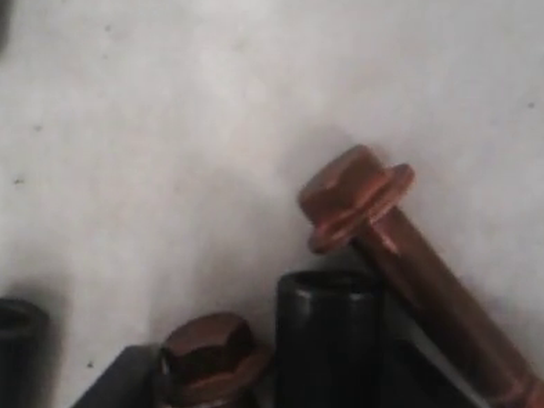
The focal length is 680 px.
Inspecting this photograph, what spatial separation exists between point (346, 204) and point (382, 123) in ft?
0.066

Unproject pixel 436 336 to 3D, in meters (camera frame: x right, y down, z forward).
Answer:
(0.027, 0.022, 0.113)

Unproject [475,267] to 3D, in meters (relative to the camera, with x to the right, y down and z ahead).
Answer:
(0.036, 0.011, 0.123)

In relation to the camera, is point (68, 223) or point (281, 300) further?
point (68, 223)

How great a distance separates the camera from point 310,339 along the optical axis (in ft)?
0.341

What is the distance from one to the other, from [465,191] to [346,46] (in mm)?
33

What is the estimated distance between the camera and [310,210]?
0.373ft

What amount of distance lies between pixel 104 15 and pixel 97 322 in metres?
0.059

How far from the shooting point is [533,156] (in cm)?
11.8

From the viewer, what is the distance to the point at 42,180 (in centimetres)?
13.1

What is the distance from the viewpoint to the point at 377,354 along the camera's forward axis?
0.107 m

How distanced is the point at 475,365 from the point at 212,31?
0.238ft

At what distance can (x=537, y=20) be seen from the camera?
4.52 inches

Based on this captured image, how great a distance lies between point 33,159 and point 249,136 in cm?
4.2

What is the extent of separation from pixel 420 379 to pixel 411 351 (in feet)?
0.038

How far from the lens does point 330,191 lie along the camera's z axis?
0.360 feet

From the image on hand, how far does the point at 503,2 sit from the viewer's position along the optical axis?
115 mm

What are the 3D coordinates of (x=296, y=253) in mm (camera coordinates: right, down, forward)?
(5, 9, 126)

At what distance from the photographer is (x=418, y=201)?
4.81 inches
